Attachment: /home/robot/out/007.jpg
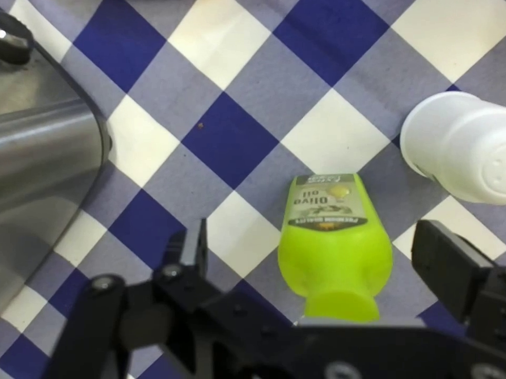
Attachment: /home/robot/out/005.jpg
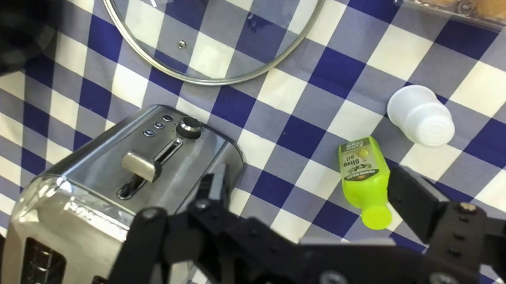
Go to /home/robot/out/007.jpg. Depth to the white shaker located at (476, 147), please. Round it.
14 cm.

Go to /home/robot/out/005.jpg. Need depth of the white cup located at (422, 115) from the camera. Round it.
24 cm.

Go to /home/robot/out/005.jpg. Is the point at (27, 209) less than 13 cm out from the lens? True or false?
False.

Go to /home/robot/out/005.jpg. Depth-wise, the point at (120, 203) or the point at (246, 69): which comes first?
The point at (120, 203).

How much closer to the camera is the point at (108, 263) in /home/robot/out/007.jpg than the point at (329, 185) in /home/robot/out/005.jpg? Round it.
9 cm.

